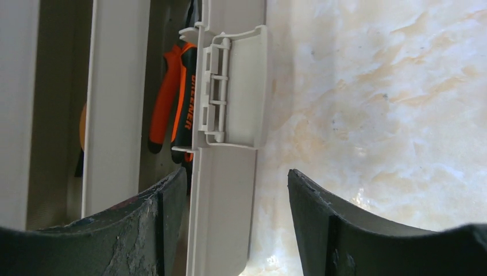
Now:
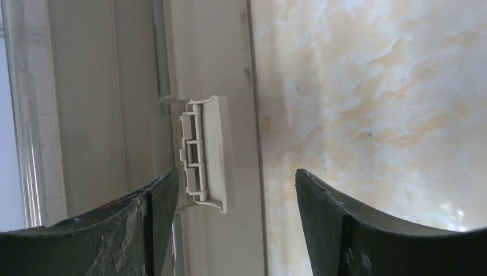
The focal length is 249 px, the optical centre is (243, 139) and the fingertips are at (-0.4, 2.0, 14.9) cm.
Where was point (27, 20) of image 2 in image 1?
out of view
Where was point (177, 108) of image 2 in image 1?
[203, 40]
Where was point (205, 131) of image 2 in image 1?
[232, 70]
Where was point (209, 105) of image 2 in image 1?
[243, 40]
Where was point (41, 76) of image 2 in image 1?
out of view
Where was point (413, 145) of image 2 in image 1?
[425, 104]
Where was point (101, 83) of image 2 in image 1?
out of view
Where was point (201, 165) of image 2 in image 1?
[223, 104]
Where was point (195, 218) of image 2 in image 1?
[205, 162]
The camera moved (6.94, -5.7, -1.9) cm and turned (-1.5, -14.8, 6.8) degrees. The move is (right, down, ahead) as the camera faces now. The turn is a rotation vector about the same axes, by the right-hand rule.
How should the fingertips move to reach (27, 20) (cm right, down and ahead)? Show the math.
In image 1: out of view, so can't triangulate
Estimated depth ≈ 17.2 cm
Right of the camera ≈ -15.1 cm
Down from the camera ≈ -8.3 cm
Offset = (right, down, depth) − fingertips = (-15.1, -8.3, 17.2) − (-0.4, 2.0, 14.9) = (-14.7, -10.3, 2.3) cm
Would closing now pinch that exact spot? no
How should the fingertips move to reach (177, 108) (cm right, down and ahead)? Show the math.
In image 1: (203, 40)
Lens distortion: small
Corrected for the turn = (203, 40) rotated by (1.5, 14.8, -6.8) degrees = (256, 35)
Disparity in x = 256 − 177 = 79 px
Pixels from centre = 256 − 243 = 13 px
Depth = (focal length × move right − pixels from centre × move ahead) ÷ disparity = (249 × 6.94 − 13 × (-1.9)) ÷ 79 = (1728.06 − (-24.7)) ÷ 79 = 1752.76 ÷ 79 = 22.2 cm
Right of the camera = (x − centre x) × depth ÷ focal length = (177 − 243) × 22.2 ÷ 249 = -5.9 cm
Down from the camera = (y − centre y) × depth ÷ focal length = (108 − 139) × 22.2 ÷ 249 = -2.8 cm
Offset = (right, down, depth) − fingertips = (-5.9, -2.8, 22.2) − (-0.4, 2.0, 14.9) = (-5.5, -4.8, 7.3) cm
Would closing now pinch that exact spot? no
